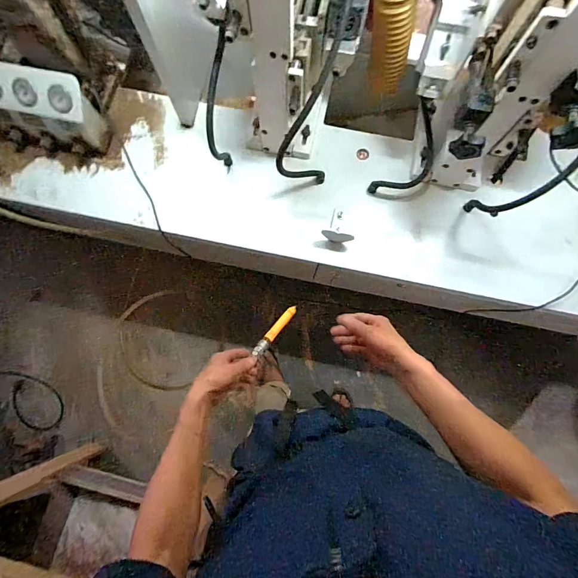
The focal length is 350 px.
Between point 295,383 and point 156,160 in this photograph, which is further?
point 295,383

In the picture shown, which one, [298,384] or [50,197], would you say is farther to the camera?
[298,384]

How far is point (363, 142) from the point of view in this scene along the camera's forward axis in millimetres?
1017

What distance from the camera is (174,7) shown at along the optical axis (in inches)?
30.88

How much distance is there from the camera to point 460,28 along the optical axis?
2.321ft

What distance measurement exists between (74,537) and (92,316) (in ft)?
2.657

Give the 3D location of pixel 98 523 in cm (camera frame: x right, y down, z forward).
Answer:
(-67.8, 83.6, 124.6)

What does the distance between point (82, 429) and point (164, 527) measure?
4.365ft

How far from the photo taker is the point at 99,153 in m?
0.989

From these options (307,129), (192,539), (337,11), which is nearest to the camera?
(192,539)

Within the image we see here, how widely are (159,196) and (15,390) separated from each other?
1058 millimetres

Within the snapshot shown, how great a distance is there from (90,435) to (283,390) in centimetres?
85.8

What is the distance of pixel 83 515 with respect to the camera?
1238 millimetres

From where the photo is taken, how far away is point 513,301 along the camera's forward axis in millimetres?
951

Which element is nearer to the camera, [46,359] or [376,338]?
[376,338]

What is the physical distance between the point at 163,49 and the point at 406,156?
2.214 feet

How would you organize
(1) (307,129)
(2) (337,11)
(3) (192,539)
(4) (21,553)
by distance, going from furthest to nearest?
(4) (21,553) > (1) (307,129) > (2) (337,11) > (3) (192,539)

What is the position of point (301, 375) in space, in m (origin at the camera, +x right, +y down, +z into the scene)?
(0.057, 0.382, 1.544)

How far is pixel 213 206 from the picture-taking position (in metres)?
1.013

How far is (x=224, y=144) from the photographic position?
37.94 inches

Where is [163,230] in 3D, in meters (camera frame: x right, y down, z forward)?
(-0.347, -0.161, 0.963)

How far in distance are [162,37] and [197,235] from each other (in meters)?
0.460

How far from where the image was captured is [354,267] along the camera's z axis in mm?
975
